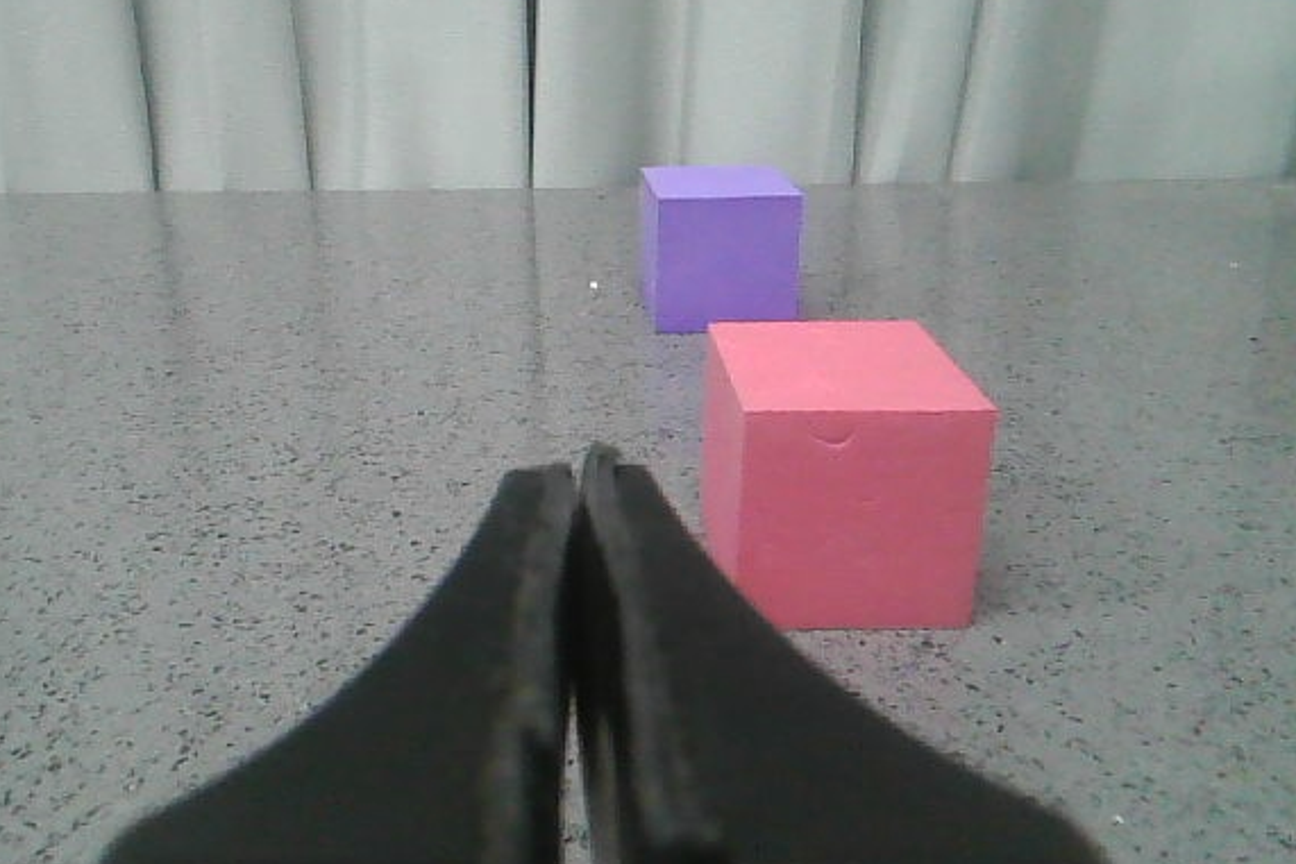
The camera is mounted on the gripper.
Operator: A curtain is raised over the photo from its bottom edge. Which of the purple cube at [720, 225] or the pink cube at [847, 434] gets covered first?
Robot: the pink cube
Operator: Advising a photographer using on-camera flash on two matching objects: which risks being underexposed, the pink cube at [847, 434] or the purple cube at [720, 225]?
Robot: the purple cube
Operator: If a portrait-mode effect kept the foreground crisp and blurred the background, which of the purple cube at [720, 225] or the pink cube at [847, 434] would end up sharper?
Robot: the pink cube
